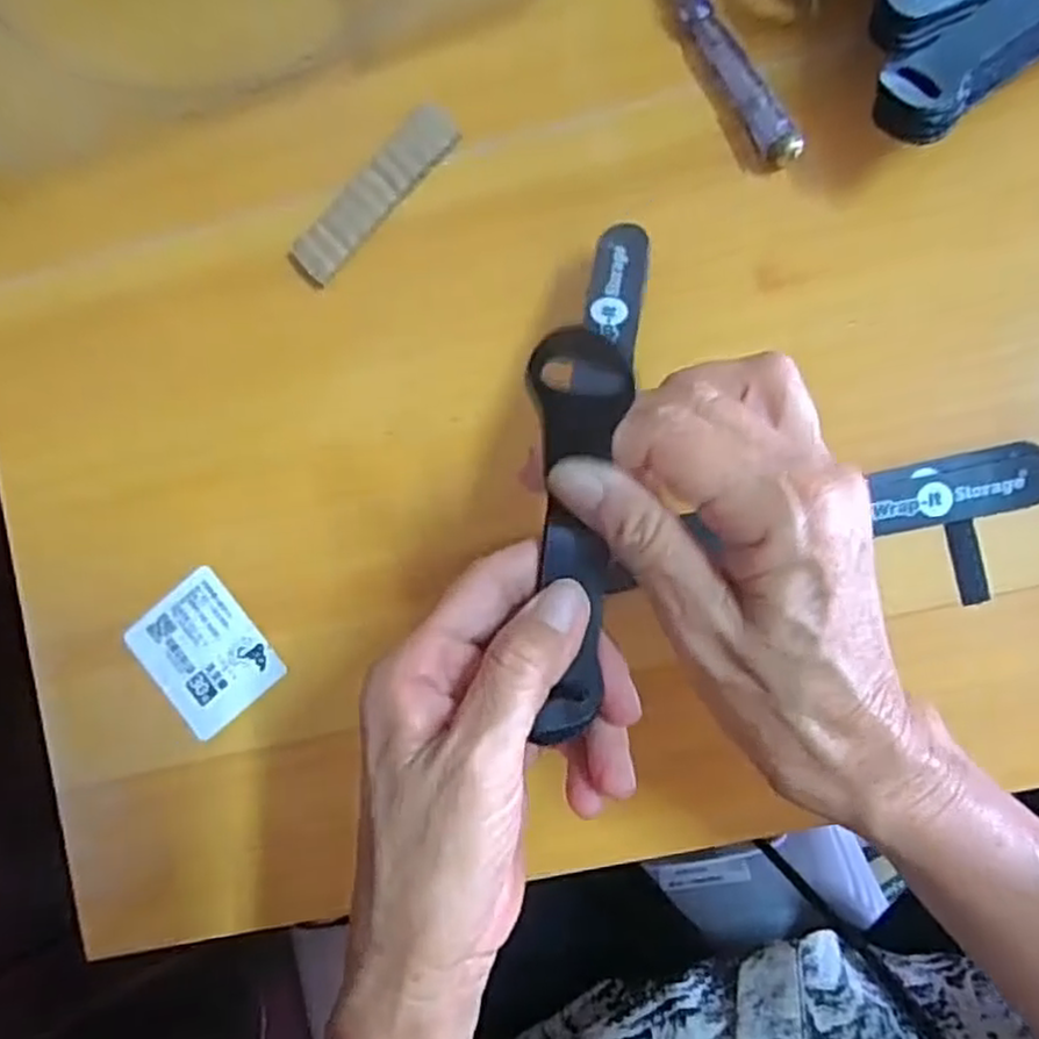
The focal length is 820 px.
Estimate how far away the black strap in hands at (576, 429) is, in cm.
22.9
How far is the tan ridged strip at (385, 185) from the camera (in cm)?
34.3
